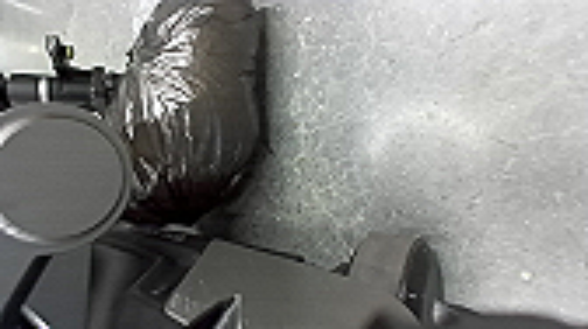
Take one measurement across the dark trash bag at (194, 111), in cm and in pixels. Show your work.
True size ~ 19.3 cm
Edges: (110, 109), (257, 113)
Size in the image = sqrt((257 - 110)**2 + (113 - 109)**2) = 147 px
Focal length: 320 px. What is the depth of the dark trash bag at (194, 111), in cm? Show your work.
Distance = focal length * true size / size in the image = 320 * 19.3 / 147 = 42.0 cm
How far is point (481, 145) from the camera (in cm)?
34.3
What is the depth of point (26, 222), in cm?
24.2
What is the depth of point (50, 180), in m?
0.252
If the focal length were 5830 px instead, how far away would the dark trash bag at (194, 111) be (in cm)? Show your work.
Distance = focal length * true size / size in the image = 5830 * 19.3 / 147 = 765.4 cm
